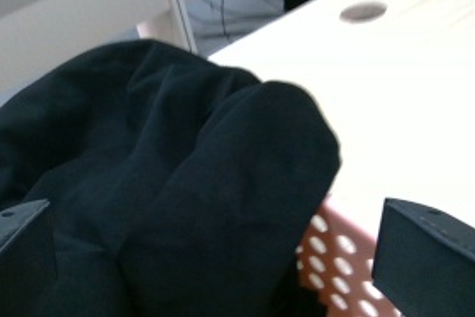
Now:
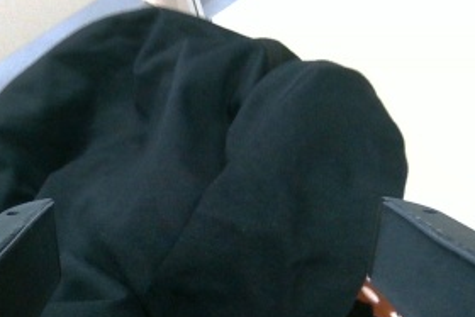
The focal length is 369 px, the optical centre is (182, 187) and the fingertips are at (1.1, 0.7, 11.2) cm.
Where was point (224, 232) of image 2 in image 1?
[187, 199]
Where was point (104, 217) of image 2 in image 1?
[90, 202]
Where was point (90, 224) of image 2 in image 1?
[78, 210]
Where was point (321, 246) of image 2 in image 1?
[264, 214]
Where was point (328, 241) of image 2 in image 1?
[270, 211]
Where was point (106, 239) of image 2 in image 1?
[89, 217]
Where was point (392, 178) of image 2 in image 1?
[325, 168]
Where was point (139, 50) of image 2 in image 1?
[133, 72]
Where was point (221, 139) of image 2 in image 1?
[193, 139]
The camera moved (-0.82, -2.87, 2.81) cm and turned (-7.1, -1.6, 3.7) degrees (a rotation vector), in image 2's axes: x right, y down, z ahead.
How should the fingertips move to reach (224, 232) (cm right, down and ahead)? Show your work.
In image 1: (187, 199)
Lens distortion: small
Corrected for the turn = (187, 199) rotated by (7.1, 1.6, -3.7) degrees = (197, 153)
Disparity in y = 153 - 232 = -79 px
Pixels from centre = 153 - 187 = -34 px
Depth = (focal length × move down - pixels from centre × move ahead) / disparity = (369 × (-2.87) - (-34) × 2.81) / (-79) = (-1059.03 - (-95.54)) / (-79) = -963.49 / (-79) = 12.2 cm
Right of the camera = (x - centre x) × depth / focal length = (224 - 182) × 12.2 / 369 = 1.4 cm
Down from the camera = (y - centre y) × depth / focal length = (232 - 187) × 12.2 / 369 = 1.5 cm
From the fingertips = (right, down, depth) - fingertips = (1.4, 1.5, 12.2) - (1.1, 0.7, 11.2) = (0.3, 0.8, 1.0) cm
Between the fingers? maybe
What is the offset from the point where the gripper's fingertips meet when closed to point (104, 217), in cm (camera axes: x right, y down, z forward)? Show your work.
In image 1: (90, 202)
Lens distortion: small
Corrected for the turn = (90, 202) rotated by (7.1, 1.6, -3.7) degrees = (100, 162)
Disparity in y = 162 - 217 = -55 px
Pixels from centre = 162 - 187 = -25 px
Depth = (focal length × move down - pixels from centre × move ahead) / disparity = (369 × (-2.87) - (-25) × 2.81) / (-55) = (-1059.03 - (-70.25)) / (-55) = -988.78 / (-55) = 18.0 cm
Right of the camera = (x - centre x) × depth / focal length = (104 - 182) × 18.0 / 369 = -3.8 cm
Down from the camera = (y - centre y) × depth / focal length = (217 - 187) × 18.0 / 369 = 1.5 cm
From the fingertips = (right, down, depth) - fingertips = (-3.8, 1.5, 18.0) - (1.1, 0.7, 11.2) = (-4.9, 0.8, 6.8) cm
Between the fingers? no
